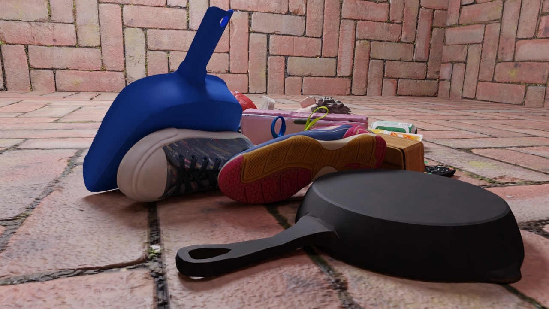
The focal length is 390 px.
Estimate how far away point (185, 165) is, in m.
0.481
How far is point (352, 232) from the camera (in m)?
0.369
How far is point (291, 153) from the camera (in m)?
0.486
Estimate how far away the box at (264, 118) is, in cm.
71.3
